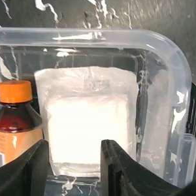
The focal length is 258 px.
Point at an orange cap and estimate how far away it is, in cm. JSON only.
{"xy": [15, 92], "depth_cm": 22.0}
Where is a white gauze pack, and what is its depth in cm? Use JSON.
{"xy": [86, 119], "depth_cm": 22.1}
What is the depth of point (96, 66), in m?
0.24
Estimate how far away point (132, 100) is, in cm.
24.3
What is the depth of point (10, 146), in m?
0.22
